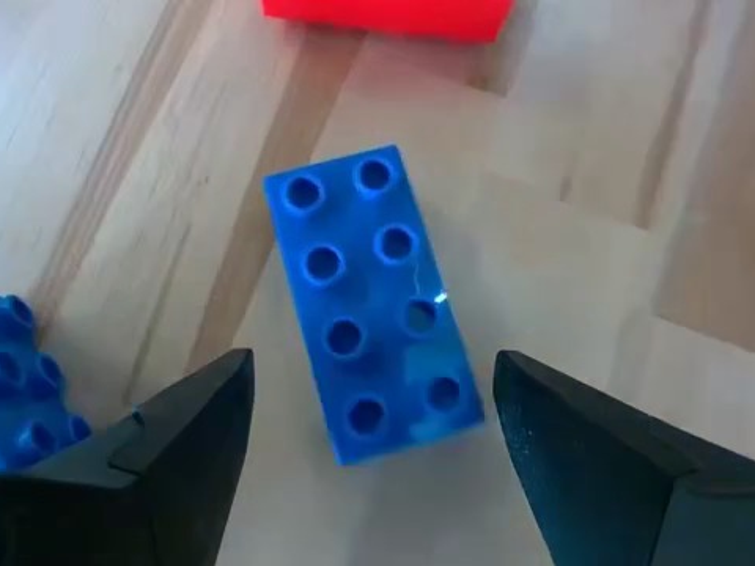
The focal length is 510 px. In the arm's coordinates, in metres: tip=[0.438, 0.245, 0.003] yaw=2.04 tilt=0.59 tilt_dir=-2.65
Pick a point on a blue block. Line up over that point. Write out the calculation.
Blue block: at (371, 302)
Spot straight below the gripper: (384, 376)
Error right in the picture: about -0.003 m
Error up in the picture: about 0.015 m
Picture right, in the arm's axes = (cos(yaw), sin(yaw)) = (cos(2.04), sin(2.04)) = (-0.452, 0.892)
Picture up, in the arm's axes = (-sin(yaw), cos(yaw)) = (-0.892, -0.452)
Move = error right * picture right + error up * picture up = -0.003 * (-0.452, 0.892) + 0.015 * (-0.892, -0.452) = (-0.012, -0.009) m
Goal = tip + move = (0.438, 0.245) + (-0.012, -0.009) = (0.426, 0.236) m
Distance to move = sqrt((-0.012)^2 + (-0.009)^2) = 0.015 m
Lined up before the move (within 0.02 m)? 0.015 < 0.02, so yes
